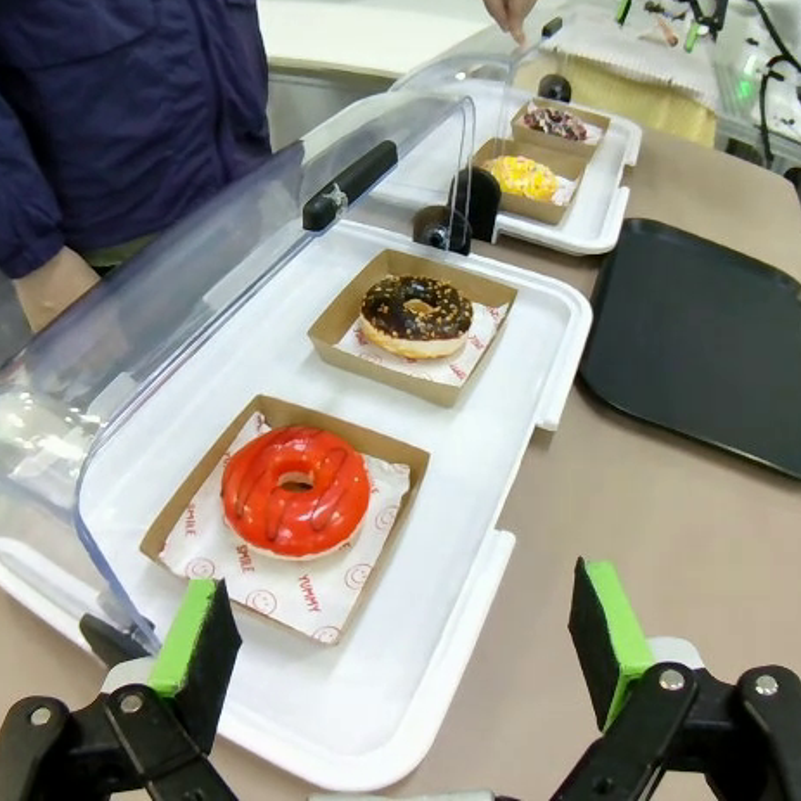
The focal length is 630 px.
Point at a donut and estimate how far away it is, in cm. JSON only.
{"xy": [294, 488], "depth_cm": 38.4}
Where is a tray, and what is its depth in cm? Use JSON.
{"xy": [706, 343], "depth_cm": 53.9}
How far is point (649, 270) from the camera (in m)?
0.621
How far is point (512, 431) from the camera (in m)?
0.457
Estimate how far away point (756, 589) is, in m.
0.360
